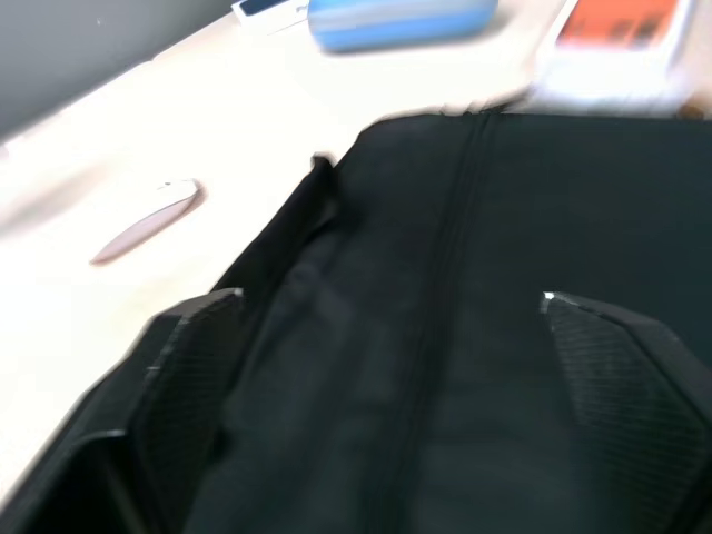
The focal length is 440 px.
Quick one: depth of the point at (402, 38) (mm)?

Somewhere near 439 mm.

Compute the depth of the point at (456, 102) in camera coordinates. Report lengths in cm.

34.6 cm, roughly.

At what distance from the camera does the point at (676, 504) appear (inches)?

It's 2.4 in away.

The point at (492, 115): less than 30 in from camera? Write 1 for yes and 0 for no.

1

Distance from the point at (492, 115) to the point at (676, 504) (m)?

About 0.239 m, straight-line.

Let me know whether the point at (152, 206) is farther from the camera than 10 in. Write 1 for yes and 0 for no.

1

